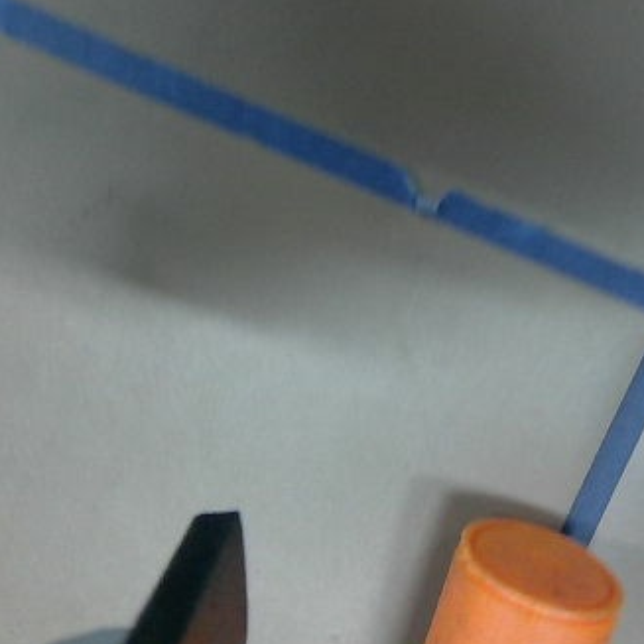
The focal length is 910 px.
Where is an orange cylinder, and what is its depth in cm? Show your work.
Location: (528, 601)
Edge pixels: (442, 595), (621, 595)
Size in the image = 621 - 442 = 179 px
Physical size ≈ 4.5 cm
Distance = focal length · physical size / size in the image = 910 · 4.5 / 179 = 22.9 cm
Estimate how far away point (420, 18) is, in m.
0.240
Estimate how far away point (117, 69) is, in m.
0.232
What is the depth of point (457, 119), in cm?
24.5
